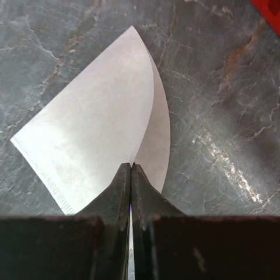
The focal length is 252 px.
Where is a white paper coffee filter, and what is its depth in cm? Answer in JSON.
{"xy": [98, 111], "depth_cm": 17.3}
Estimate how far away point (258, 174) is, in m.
0.163
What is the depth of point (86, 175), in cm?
17.6
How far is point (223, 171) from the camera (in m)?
0.166
